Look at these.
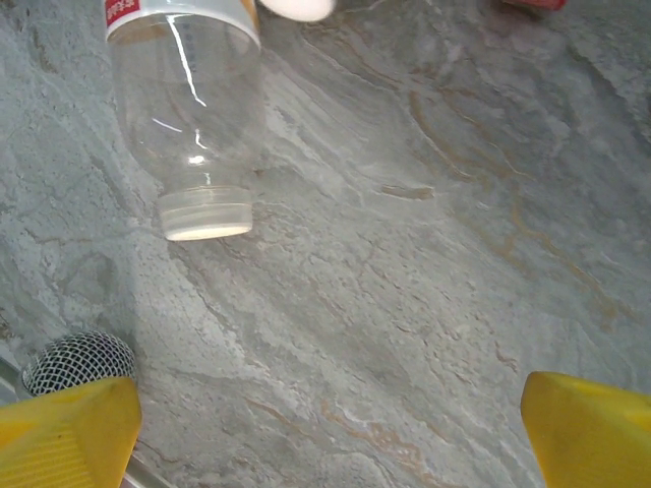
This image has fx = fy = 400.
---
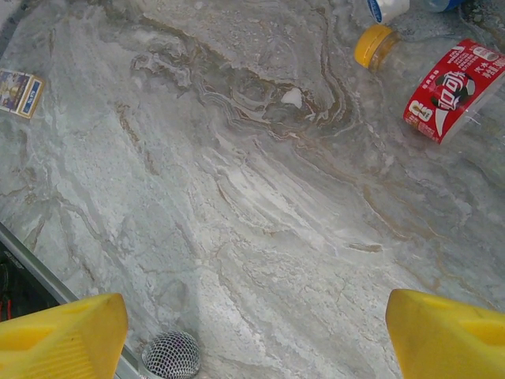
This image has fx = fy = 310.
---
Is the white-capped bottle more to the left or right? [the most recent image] right
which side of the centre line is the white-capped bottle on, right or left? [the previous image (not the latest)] left
